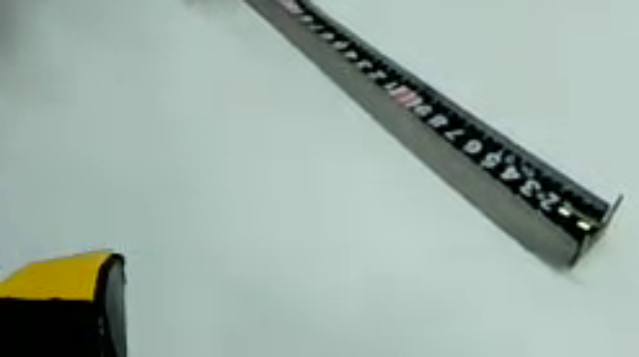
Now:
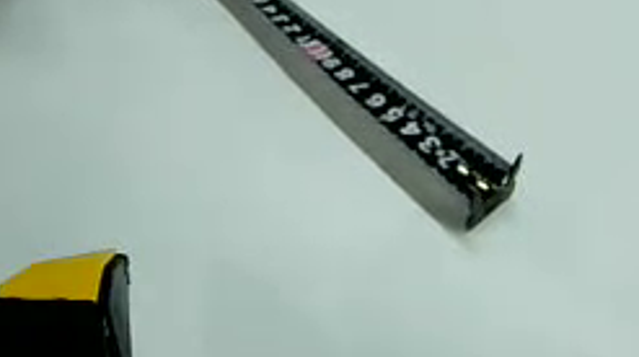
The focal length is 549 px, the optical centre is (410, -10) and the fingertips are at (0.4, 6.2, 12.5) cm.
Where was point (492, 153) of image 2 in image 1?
[590, 194]
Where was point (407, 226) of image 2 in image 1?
[505, 263]
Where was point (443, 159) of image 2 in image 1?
[545, 201]
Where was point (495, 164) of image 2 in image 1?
[594, 204]
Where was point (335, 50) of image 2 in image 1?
[424, 97]
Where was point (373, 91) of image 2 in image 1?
[469, 138]
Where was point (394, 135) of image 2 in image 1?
[496, 180]
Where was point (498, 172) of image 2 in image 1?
[596, 212]
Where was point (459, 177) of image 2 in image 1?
[562, 218]
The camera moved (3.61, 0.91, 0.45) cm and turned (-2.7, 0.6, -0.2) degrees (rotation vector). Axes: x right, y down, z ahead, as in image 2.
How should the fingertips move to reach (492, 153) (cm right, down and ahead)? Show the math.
In image 1: (590, 194)
Lens distortion: too large to triangulate
Depth by eye ≈ 18.9 cm
Right of the camera ≈ 2.9 cm
Down from the camera ≈ 5.8 cm
From the fingertips = (right, down, depth) − fingertips = (2.9, 5.8, 18.9) − (0.4, 6.2, 12.5) = (2.5, -0.4, 6.4) cm
Would the fingertips close on that exact spot? no
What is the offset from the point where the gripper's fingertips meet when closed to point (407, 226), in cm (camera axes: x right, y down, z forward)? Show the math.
In image 1: (505, 263)
Lens distortion: too large to triangulate
Depth by eye ≈ 18.1 cm
Right of the camera ≈ -0.1 cm
Down from the camera ≈ 8.3 cm
From the fingertips = (right, down, depth) − fingertips = (-0.1, 8.3, 18.1) − (0.4, 6.2, 12.5) = (-0.5, 2.1, 5.6) cm
Would the fingertips close on that exact spot? no
